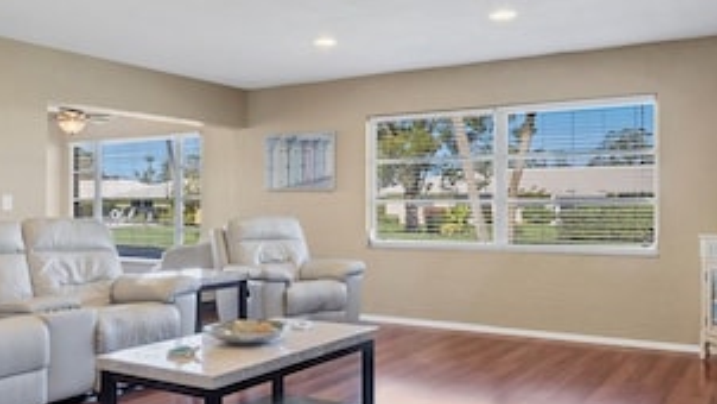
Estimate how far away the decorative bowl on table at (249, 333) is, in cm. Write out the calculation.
Endpoints: (204, 332), (283, 332)
Real size ≈ 36.8 cm
Size in the image = 283 - 204 = 79 px
Focal length ≈ 690 px
Distance = focal length * real size / size in the image = 690 * 36.8 / 79 = 321.4 cm
